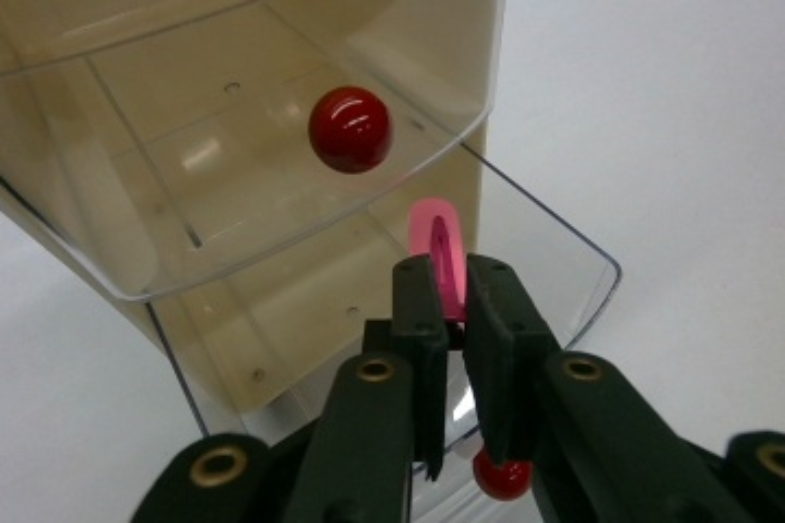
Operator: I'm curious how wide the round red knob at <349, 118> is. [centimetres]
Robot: 1.6 cm
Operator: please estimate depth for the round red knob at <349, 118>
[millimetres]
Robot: 92 mm
